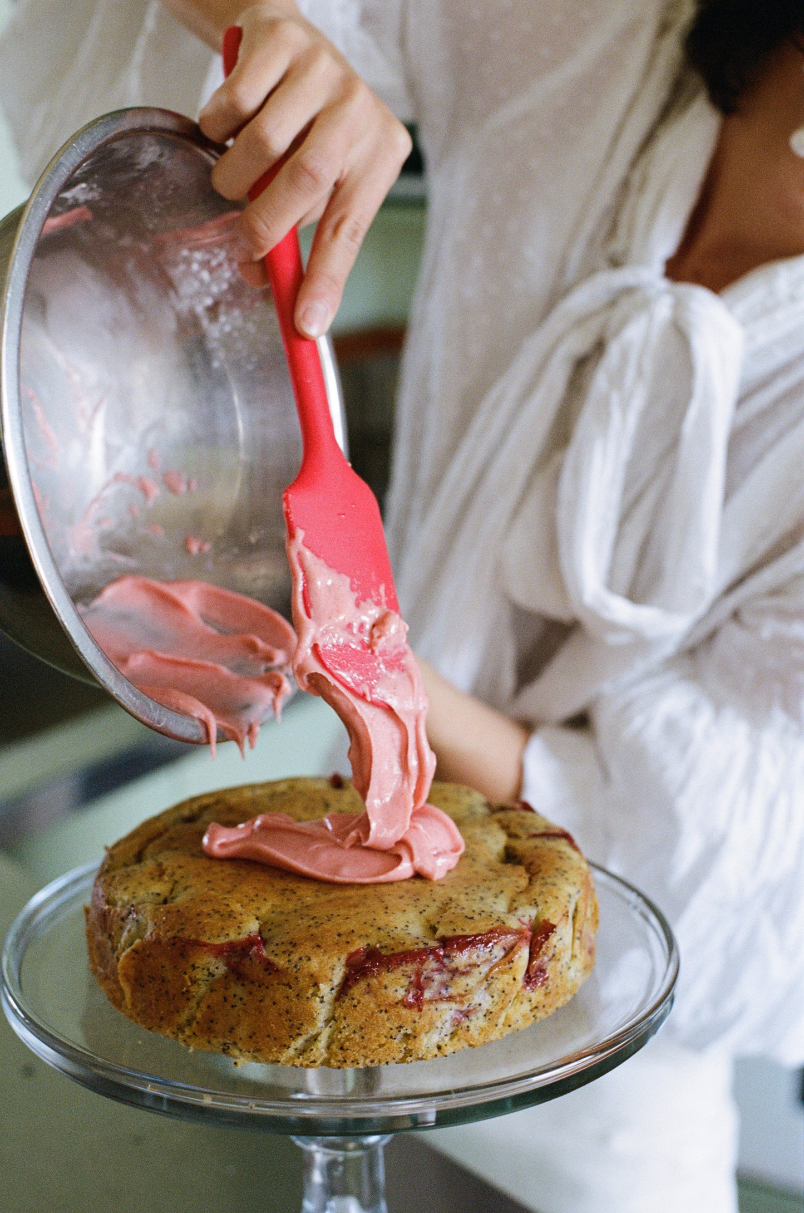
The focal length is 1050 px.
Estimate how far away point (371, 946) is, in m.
0.474
